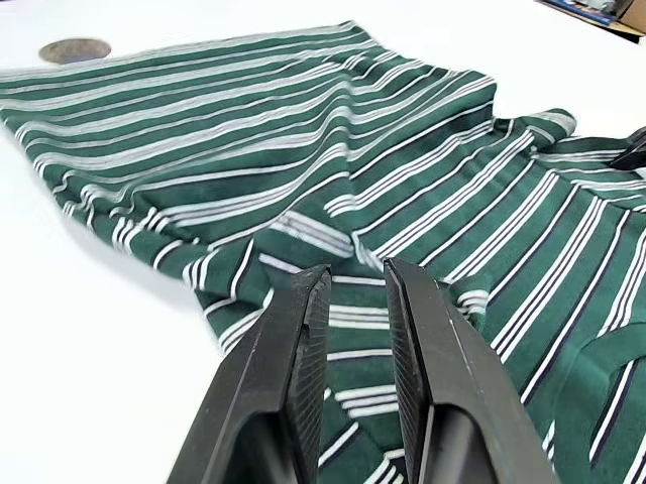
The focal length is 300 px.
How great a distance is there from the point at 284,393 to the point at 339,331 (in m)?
0.10

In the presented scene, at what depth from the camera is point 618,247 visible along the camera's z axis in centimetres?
22.2

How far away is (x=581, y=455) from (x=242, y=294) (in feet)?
0.57

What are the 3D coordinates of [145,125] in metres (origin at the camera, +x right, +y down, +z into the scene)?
(-0.145, -0.104, 0.240)

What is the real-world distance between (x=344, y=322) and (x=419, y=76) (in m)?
0.30

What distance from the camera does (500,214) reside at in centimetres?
22.6

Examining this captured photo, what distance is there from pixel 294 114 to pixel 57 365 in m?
0.24

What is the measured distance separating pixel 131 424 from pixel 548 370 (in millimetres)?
198

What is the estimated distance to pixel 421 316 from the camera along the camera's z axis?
0.07 metres

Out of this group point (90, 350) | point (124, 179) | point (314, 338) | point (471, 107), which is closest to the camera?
point (314, 338)

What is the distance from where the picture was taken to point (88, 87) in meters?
0.26

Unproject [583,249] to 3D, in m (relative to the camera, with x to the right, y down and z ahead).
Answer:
(0.180, -0.006, 0.217)

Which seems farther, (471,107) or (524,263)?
(471,107)

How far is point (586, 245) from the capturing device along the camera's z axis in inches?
8.68

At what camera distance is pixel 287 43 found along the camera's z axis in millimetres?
365

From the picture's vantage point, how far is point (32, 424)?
0.12 metres

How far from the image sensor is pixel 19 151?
0.655ft

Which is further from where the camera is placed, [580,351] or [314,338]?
[580,351]

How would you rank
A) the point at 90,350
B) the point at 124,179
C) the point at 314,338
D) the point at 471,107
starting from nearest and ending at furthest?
the point at 314,338 < the point at 90,350 < the point at 124,179 < the point at 471,107

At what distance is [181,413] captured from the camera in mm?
131

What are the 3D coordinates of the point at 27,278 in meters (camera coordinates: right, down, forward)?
(-0.152, 0.010, 0.152)

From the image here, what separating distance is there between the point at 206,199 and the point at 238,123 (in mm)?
98

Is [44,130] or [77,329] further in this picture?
[44,130]
